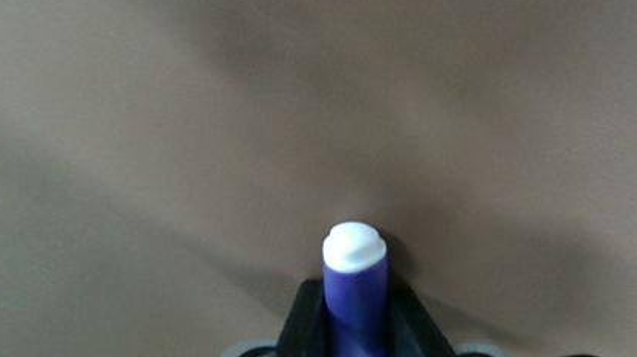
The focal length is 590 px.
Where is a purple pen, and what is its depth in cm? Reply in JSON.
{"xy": [355, 249], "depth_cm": 13.6}
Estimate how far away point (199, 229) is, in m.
0.152
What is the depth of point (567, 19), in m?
0.118
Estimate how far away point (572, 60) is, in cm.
12.1
